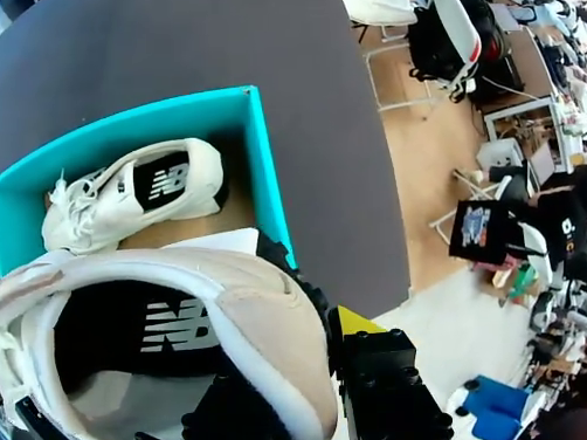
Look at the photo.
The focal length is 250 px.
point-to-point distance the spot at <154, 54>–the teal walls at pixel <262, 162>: 31.0 centimeters
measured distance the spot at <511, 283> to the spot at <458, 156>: 108.1 centimeters
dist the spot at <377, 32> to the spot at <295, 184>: 157.6 centimeters
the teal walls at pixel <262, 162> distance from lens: 20.4 centimeters
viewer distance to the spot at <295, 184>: 35.3 centimeters
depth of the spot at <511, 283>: 129.0 centimeters
